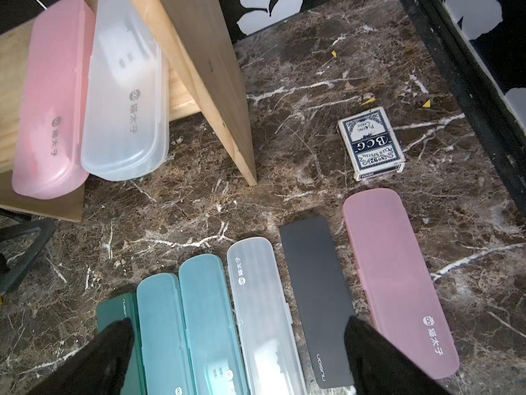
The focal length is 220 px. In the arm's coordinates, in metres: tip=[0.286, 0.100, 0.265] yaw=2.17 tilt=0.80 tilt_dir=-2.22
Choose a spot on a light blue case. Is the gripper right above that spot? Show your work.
Light blue case: at (211, 331)
Going straight down, the gripper lands at: (290, 288)
Offset right in the picture ≈ -0.119 m
Offset up in the picture ≈ -0.061 m
Picture right, in the arm's axes = (cos(yaw), sin(yaw)) = (cos(2.17), sin(2.17)) = (-0.564, 0.826)
Picture up, in the arm's axes = (-sin(yaw), cos(yaw)) = (-0.826, -0.564)
Move = offset right · picture right + offset up · picture up = -0.119 · (-0.564, 0.826) + (-0.061) · (-0.826, -0.564) = (0.118, -0.064) m
Goal = tip + move = (0.286, 0.100) + (0.118, -0.064) = (0.404, 0.036) m
Distance to move = √(0.118² + (-0.064)²) = 0.134 m
Lined up (within 0.02 m)? 0.134 ≥ 0.02, so no
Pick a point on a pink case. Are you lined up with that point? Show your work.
Pink case: at (404, 305)
Going straight down, the gripper lands at: (290, 288)
Offset right in the picture ≈ 0.141 m
Offset up in the picture ≈ -0.014 m
Picture right, in the arm's axes = (cos(yaw), sin(yaw)) = (cos(2.17), sin(2.17)) = (-0.564, 0.826)
Picture up, in the arm's axes = (-sin(yaw), cos(yaw)) = (-0.826, -0.564)
Move = offset right · picture right + offset up · picture up = 0.141 · (-0.564, 0.826) + (-0.014) · (-0.826, -0.564) = (-0.068, 0.124) m
Goal = tip + move = (0.286, 0.100) + (-0.068, 0.124) = (0.218, 0.224) m
Distance to move = √((-0.068)² + 0.124²) = 0.141 m
Lined up (within 0.02 m)? 0.141 ≥ 0.02, so no
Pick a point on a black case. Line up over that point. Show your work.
Black case: at (319, 283)
Going straight down, the gripper lands at: (290, 288)
Offset right in the picture ≈ 0.041 m
Offset up in the picture ≈ 0.009 m
Picture right, in the arm's axes = (cos(yaw), sin(yaw)) = (cos(2.17), sin(2.17)) = (-0.564, 0.826)
Picture up, in the arm's axes = (-sin(yaw), cos(yaw)) = (-0.826, -0.564)
Move = offset right · picture right + offset up · picture up = 0.041 · (-0.564, 0.826) + 0.009 · (-0.826, -0.564) = (-0.031, 0.029) m
Goal = tip + move = (0.286, 0.100) + (-0.031, 0.029) = (0.255, 0.129) m
Distance to move = √((-0.031)² + 0.029²) = 0.042 m
Lined up before the move (within 0.02 m)? 0.042 ≥ 0.02, so no
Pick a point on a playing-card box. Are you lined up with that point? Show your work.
Playing-card box: at (373, 148)
Going straight down, the gripper lands at: (290, 288)
Offset right in the picture ≈ 0.134 m
Offset up in the picture ≈ 0.187 m
Picture right, in the arm's axes = (cos(yaw), sin(yaw)) = (cos(2.17), sin(2.17)) = (-0.564, 0.826)
Picture up, in the arm's axes = (-sin(yaw), cos(yaw)) = (-0.826, -0.564)
Move = offset right · picture right + offset up · picture up = 0.134 · (-0.564, 0.826) + 0.187 · (-0.826, -0.564) = (-0.230, 0.005) m
Goal = tip + move = (0.286, 0.100) + (-0.230, 0.005) = (0.056, 0.105) m
Distance to move = √((-0.230)² + 0.005²) = 0.230 m
Lined up (within 0.02 m)? 0.230 ≥ 0.02, so no
